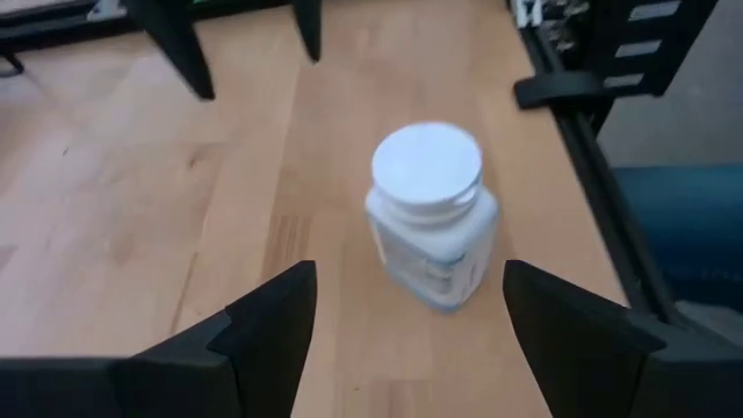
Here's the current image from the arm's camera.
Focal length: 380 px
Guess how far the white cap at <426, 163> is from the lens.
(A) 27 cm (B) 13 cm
B
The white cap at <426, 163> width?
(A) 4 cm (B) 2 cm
A
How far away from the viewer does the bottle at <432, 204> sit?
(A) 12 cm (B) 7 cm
A
